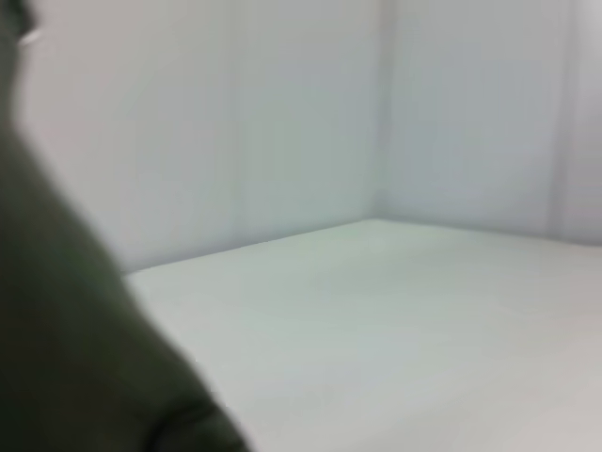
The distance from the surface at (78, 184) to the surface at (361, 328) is 47cm.
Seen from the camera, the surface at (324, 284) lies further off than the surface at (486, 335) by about 19cm.
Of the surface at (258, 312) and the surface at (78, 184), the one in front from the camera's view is the surface at (258, 312).
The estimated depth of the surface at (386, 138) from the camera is 126cm.
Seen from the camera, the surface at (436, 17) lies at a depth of 114cm.
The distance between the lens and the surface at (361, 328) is 58cm.
